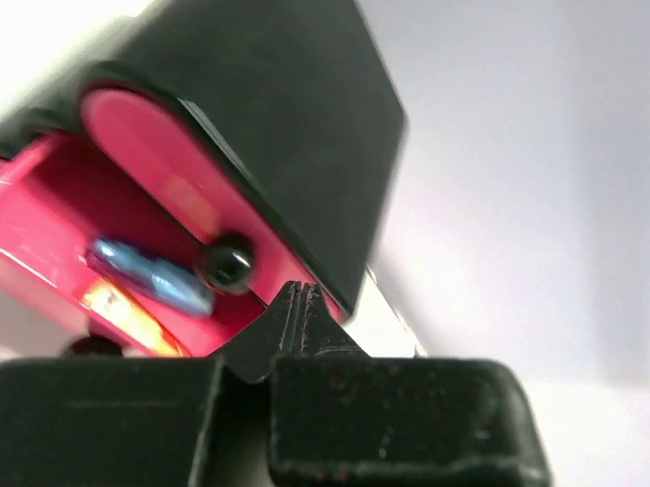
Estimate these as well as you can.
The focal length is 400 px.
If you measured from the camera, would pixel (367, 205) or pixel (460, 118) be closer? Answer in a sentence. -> Pixel (367, 205) is in front.
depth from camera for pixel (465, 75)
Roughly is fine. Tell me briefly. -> Maybe 405 millimetres.
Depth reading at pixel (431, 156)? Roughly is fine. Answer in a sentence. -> That's 492 millimetres.
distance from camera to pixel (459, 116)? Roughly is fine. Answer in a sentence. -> It's roughly 440 millimetres from the lens.
